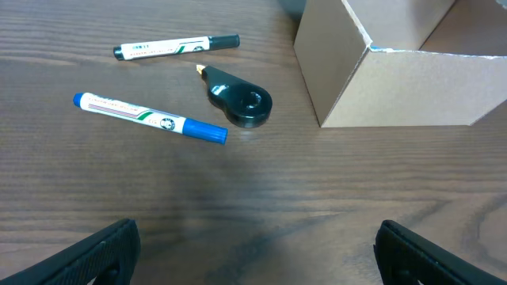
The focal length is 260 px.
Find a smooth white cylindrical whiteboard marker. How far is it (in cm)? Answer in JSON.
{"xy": [129, 51], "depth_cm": 26.9}
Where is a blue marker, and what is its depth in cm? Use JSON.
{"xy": [101, 105], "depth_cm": 22.5}
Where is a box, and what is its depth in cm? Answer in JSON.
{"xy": [402, 59], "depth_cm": 19.5}
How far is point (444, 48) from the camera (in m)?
0.323
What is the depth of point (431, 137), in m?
0.282
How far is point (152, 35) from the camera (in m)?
0.309
